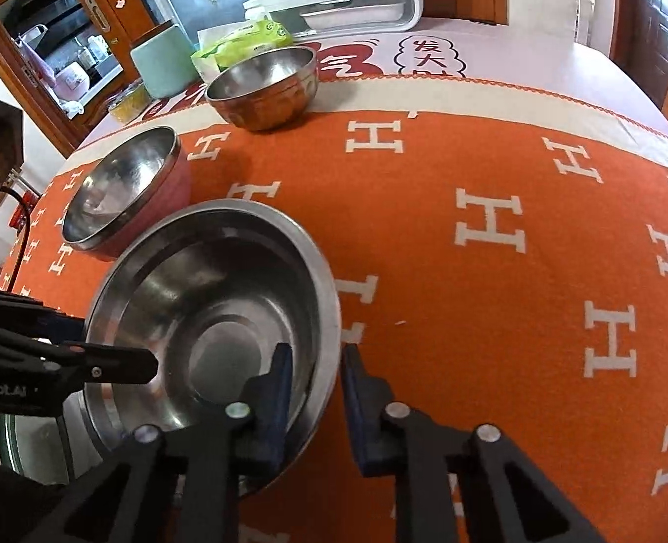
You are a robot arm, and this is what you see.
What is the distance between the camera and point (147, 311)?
0.157 m

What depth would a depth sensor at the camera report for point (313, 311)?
0.116 m

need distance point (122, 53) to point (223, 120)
0.715 m

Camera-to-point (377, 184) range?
0.199 m

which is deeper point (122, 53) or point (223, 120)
point (122, 53)

